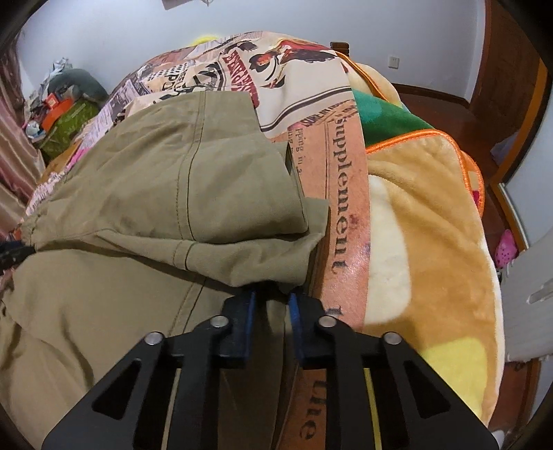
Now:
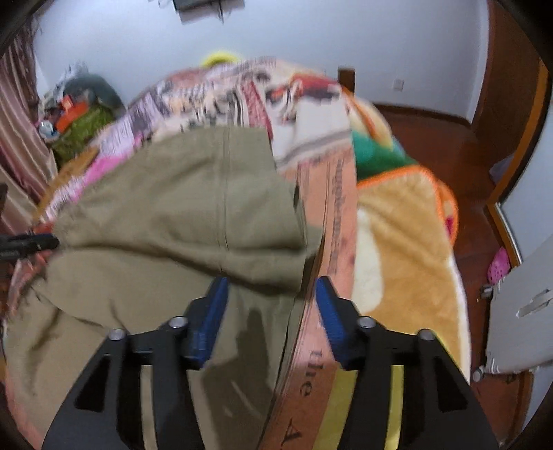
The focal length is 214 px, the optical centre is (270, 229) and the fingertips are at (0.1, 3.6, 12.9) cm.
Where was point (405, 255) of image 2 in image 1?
[436, 237]
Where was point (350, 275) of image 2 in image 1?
[366, 267]
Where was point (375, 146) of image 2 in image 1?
[382, 103]
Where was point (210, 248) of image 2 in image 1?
[171, 240]
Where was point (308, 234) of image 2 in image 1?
[308, 213]
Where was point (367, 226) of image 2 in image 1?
[384, 199]
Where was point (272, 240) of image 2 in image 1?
[256, 223]
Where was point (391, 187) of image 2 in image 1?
[408, 150]
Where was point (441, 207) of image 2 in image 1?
[466, 177]
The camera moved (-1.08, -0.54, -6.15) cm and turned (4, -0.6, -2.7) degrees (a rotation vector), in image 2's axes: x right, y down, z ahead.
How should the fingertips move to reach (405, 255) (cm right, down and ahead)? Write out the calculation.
Match in image 1: (436, 237)
Lens distortion: too large to triangulate
Depth ≈ 18.8 cm
Right of the camera ≈ 14.0 cm
Down from the camera ≈ 2.6 cm
Offset = (right, down, depth) − fingertips = (14.0, 2.6, 18.8) − (0.1, 3.6, 12.9) = (13.9, -1.0, 5.9) cm
Between the fingers? no
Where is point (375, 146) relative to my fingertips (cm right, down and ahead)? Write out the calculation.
Match in image 1: (382, 103)
Lens distortion: too large to triangulate
Depth ≈ 26.0 cm
Right of the camera ≈ 14.8 cm
Down from the camera ≈ -11.8 cm
Offset = (right, down, depth) − fingertips = (14.8, -11.8, 26.0) − (0.1, 3.6, 12.9) = (14.7, -15.4, 13.1) cm
Between the fingers? no
